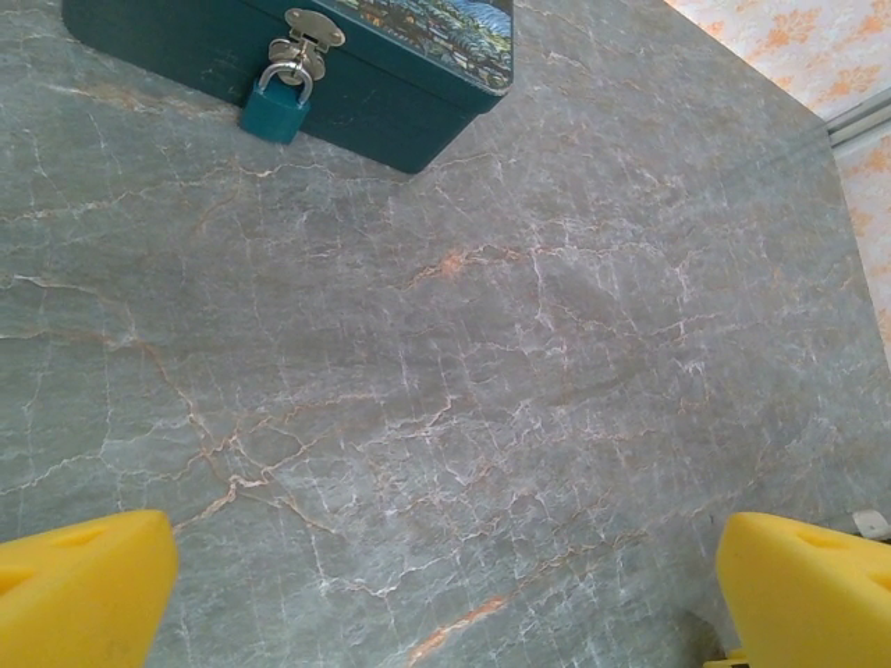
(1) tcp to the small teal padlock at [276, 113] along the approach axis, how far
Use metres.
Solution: In the pointing direction, the distance still to close between the jaws and the small teal padlock at [276, 113] is 0.183 metres.
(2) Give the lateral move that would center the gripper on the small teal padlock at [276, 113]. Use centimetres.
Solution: The lateral move that lines the hand up with the small teal padlock at [276, 113] is 7.4 centimetres to the left.
